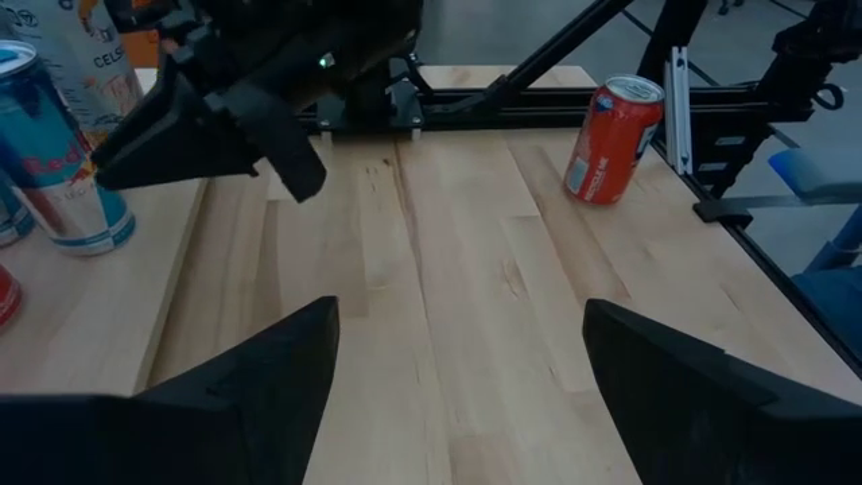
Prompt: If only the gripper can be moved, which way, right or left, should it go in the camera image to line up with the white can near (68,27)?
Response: Left.

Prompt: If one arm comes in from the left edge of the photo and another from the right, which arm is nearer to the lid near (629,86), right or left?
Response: Right.

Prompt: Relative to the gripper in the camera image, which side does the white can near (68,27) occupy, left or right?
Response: Left.

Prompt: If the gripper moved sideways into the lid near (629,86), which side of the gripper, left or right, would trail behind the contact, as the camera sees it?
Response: Left.

